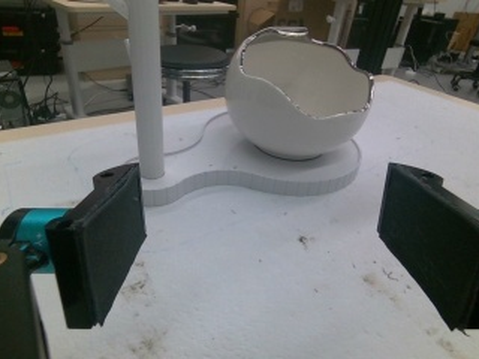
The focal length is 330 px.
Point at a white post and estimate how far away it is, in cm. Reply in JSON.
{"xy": [144, 45], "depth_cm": 21.3}
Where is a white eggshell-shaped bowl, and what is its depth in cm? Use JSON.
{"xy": [298, 91], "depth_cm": 36.1}
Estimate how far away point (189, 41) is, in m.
2.251
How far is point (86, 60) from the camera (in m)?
1.670
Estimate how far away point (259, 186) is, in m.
0.288
